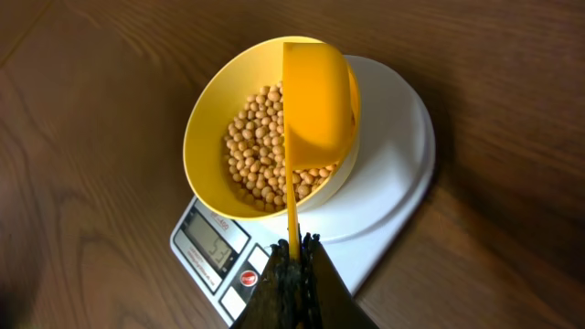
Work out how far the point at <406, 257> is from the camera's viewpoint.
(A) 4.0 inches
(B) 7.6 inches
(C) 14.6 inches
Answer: (B) 7.6 inches
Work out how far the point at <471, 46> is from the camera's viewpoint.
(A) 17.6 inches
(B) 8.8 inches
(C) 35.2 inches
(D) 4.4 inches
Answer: (B) 8.8 inches
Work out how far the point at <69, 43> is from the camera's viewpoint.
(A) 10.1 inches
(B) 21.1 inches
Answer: (B) 21.1 inches
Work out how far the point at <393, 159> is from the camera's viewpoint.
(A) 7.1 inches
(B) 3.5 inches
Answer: (A) 7.1 inches
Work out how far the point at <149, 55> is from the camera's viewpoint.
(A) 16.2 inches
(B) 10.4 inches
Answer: (A) 16.2 inches
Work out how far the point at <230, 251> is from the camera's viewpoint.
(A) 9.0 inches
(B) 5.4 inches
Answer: (A) 9.0 inches
